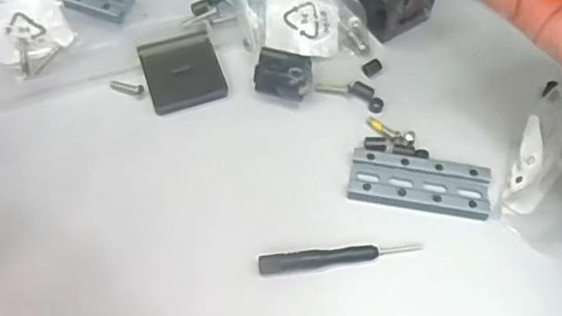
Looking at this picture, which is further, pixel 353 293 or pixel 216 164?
pixel 216 164

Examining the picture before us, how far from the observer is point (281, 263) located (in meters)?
0.278

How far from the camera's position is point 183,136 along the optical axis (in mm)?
315

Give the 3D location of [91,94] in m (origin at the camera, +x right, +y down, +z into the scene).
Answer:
(-0.095, -0.032, 0.321)

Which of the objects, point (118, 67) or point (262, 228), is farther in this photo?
point (118, 67)

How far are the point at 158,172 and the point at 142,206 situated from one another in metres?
0.019

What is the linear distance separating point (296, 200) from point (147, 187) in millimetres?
70

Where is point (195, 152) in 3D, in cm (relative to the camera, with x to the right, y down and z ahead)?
(-4.2, -0.3, 31.1)

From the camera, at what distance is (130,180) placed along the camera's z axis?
0.302 metres

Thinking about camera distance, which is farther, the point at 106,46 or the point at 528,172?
the point at 106,46

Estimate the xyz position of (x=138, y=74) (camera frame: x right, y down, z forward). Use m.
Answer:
(-0.073, -0.043, 0.326)

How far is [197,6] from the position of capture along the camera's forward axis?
341mm

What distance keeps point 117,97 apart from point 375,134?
0.130 metres

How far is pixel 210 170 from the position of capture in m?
0.307

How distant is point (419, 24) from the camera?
34.6 cm

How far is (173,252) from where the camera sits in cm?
28.4

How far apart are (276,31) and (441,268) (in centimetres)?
14.4

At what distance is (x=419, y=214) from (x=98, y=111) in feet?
0.537

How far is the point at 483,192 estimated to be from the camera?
300 mm

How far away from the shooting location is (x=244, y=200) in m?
0.299

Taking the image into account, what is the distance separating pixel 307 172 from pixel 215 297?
7.4 centimetres
